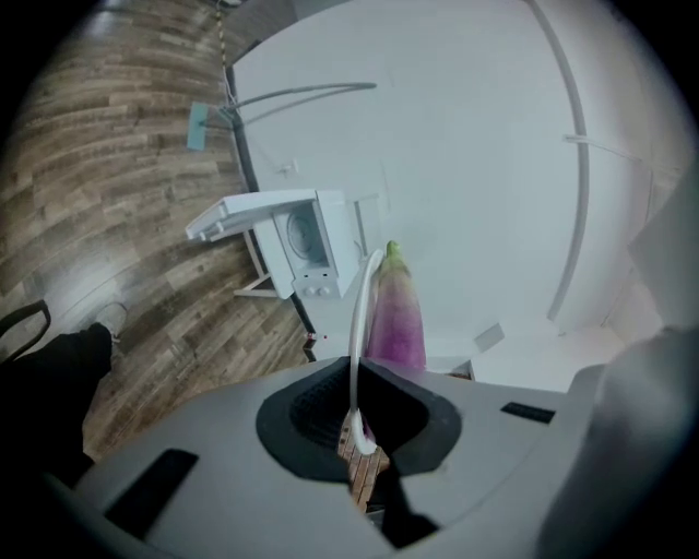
**Question:** Please tell me the depth of the eggplant as seen from the camera.
**Answer:** 11.5 centimeters.

**Question:** how far between the microwave at (297, 238) and pixel (472, 204)
**Answer:** 88.9 centimeters.

**Question:** Out of pixel (305, 307) and pixel (232, 152), which one is the farther away?
**Answer:** Pixel (305, 307).

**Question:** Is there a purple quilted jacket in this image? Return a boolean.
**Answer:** False

